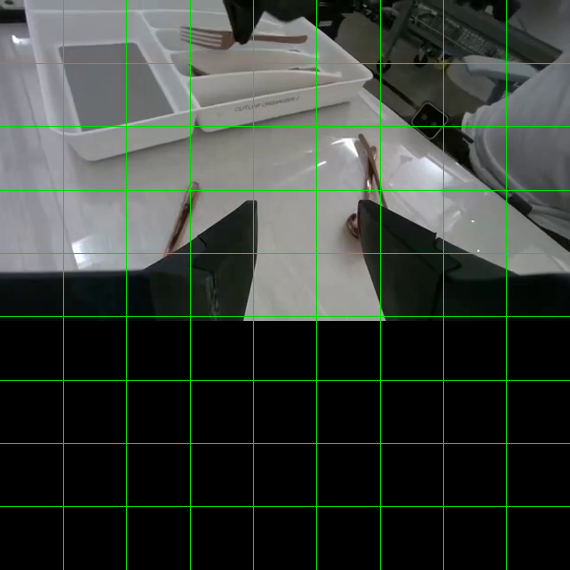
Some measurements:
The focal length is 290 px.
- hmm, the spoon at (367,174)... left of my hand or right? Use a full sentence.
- Relative to my fingers, the spoon at (367,174) is on my right.
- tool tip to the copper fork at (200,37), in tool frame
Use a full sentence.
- Relative to the jaws and in their own frame, the copper fork at (200,37) is 13.1 centimeters to the left, 8.3 centimeters up and 33.5 centimeters forward.
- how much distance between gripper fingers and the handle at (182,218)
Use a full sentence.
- From the fingertips, the distance to the handle at (182,218) comes to 18.6 centimeters.
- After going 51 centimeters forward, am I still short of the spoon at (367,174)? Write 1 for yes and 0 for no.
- 0
